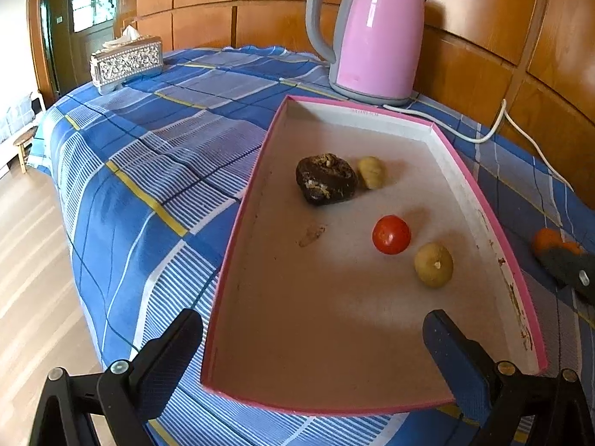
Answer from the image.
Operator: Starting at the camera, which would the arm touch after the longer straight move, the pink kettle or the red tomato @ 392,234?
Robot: the pink kettle
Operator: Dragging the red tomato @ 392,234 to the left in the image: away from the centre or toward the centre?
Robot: toward the centre
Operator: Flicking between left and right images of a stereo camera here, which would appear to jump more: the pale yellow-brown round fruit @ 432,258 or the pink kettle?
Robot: the pale yellow-brown round fruit
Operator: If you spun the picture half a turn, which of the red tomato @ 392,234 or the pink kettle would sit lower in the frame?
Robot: the pink kettle
